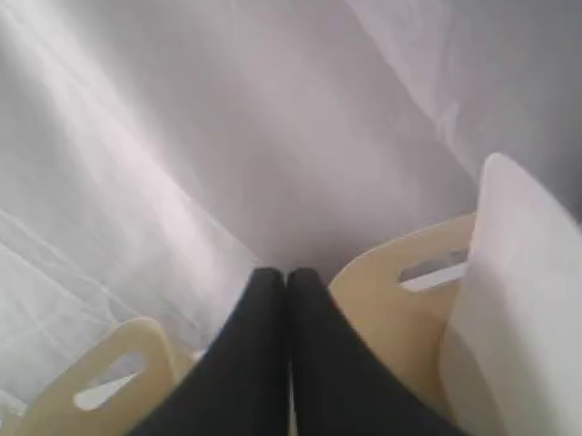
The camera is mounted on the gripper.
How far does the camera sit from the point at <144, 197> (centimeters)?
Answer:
approximately 60.7 cm
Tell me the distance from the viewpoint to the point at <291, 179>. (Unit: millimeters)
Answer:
approximately 584 mm
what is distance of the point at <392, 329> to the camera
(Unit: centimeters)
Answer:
approximately 42.8 cm
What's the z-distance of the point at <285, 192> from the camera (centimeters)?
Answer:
approximately 59.4 cm
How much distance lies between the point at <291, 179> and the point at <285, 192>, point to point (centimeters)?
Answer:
approximately 1.7 cm
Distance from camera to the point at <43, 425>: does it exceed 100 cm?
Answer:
no
